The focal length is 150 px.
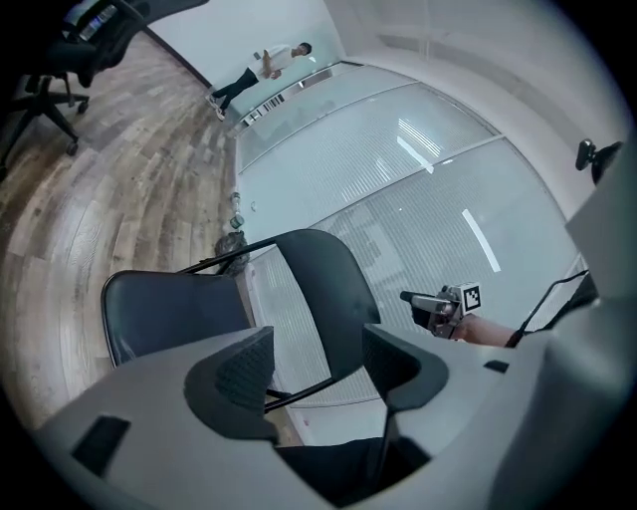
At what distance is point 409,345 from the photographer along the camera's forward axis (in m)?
0.053

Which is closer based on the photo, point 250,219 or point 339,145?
point 339,145

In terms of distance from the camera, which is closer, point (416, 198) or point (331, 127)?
point (416, 198)

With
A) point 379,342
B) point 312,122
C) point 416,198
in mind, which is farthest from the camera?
point 312,122

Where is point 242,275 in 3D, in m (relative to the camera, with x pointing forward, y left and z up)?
(1.056, 0.588, -0.155)

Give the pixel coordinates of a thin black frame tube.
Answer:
(301, 393)

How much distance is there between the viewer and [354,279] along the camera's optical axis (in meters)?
0.451

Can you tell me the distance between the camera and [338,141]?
107.4 cm

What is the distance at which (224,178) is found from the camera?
128.8cm

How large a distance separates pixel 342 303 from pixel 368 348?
1.134 ft

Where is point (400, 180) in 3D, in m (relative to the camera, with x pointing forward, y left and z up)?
(0.827, -0.507, 0.468)

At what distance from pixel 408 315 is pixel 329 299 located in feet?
1.709

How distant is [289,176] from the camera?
117.2 cm

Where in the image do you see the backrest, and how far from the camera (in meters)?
[324, 288], 0.415 meters

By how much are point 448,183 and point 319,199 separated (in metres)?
0.845

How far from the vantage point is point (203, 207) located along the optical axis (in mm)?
931

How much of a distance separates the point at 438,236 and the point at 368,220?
1.318 ft

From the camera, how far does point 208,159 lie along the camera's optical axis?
1134 mm

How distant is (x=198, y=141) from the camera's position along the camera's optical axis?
3.456 ft
